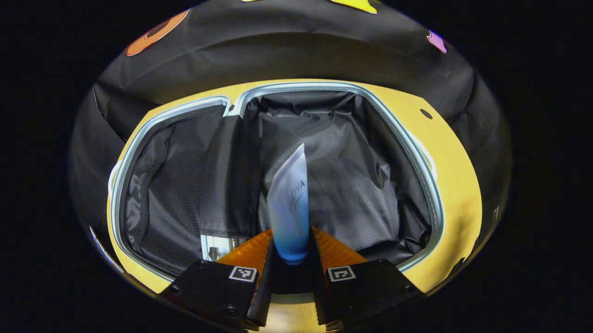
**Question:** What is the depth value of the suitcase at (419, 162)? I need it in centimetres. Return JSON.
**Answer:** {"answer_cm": 12.5}

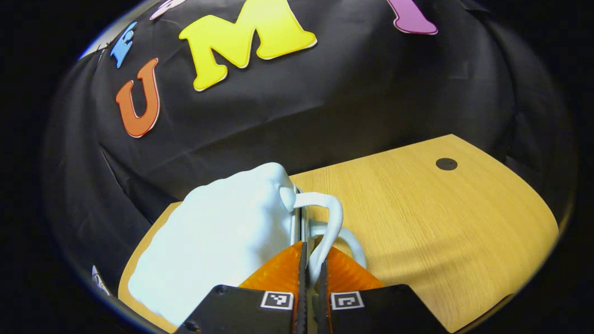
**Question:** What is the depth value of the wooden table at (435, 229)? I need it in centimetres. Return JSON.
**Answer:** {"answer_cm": 19.1}

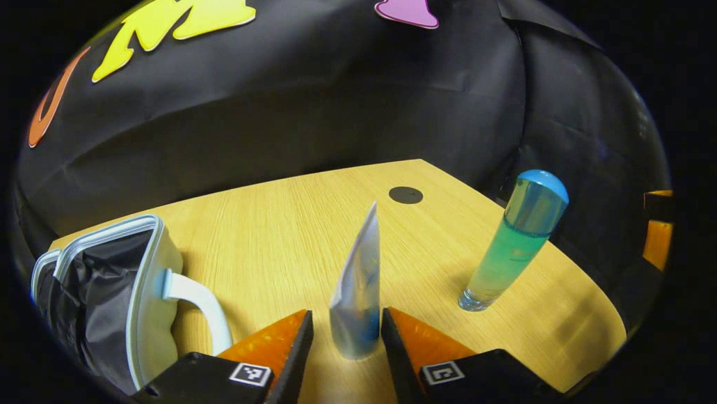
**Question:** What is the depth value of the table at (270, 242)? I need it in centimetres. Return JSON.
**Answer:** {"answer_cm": 22.5}

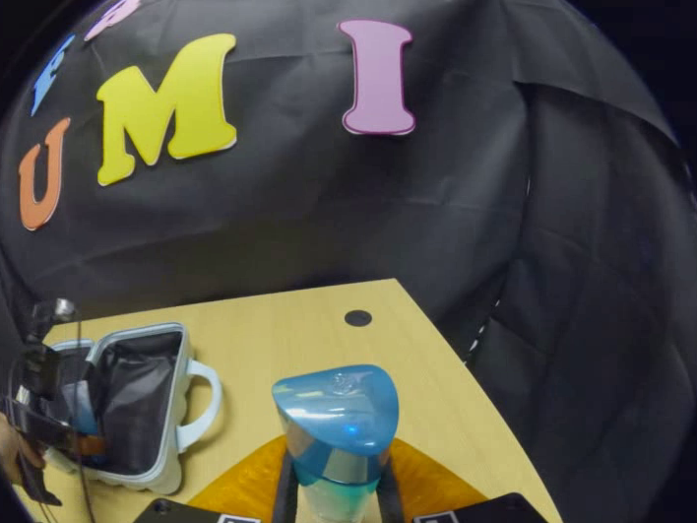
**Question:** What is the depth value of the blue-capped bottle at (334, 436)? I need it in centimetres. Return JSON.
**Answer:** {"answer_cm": 7.3}

